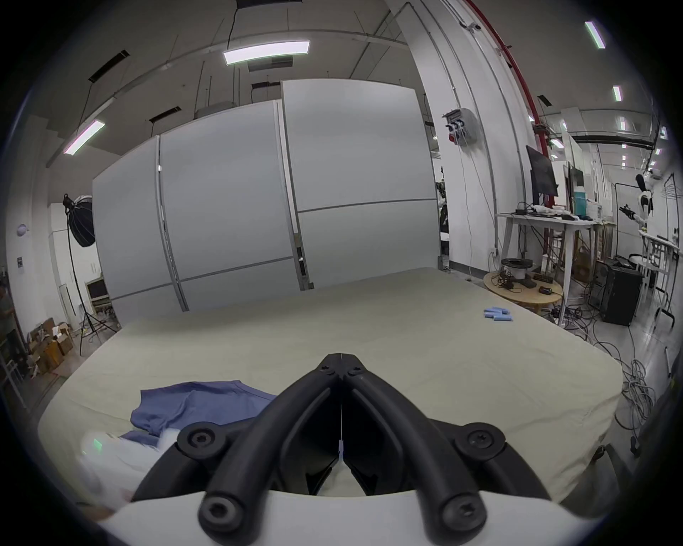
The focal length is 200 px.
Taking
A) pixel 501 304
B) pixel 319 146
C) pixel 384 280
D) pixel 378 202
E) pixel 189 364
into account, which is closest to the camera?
pixel 189 364

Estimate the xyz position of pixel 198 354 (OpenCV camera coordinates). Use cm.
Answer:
(-49.3, 27.8, 54.9)

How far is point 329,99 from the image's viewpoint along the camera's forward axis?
1.157 metres

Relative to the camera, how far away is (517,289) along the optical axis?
3.017ft

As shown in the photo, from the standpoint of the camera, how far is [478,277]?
1951 millimetres

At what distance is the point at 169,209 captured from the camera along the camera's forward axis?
1089 mm

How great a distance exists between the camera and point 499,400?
27.3cm

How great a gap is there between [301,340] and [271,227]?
3.138ft

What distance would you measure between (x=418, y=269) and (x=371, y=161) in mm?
865

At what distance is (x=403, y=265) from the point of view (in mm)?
1611

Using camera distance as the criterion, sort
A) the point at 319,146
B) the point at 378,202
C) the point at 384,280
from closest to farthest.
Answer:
the point at 384,280
the point at 319,146
the point at 378,202

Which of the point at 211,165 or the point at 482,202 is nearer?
the point at 211,165

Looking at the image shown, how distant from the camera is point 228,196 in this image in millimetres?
1194

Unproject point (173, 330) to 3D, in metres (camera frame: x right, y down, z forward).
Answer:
(-0.804, 0.272, 0.722)

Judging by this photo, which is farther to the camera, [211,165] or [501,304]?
[211,165]

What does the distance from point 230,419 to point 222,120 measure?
172.0 cm

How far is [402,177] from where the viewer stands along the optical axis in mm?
1442

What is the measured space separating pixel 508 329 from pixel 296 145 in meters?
1.528

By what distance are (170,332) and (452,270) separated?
9.134ft

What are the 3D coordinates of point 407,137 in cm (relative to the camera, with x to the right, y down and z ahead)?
(55.0, -113.1, 137.3)

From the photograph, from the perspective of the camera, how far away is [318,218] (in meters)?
1.361

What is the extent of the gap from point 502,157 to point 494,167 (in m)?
0.148

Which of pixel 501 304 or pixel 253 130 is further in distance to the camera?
pixel 253 130
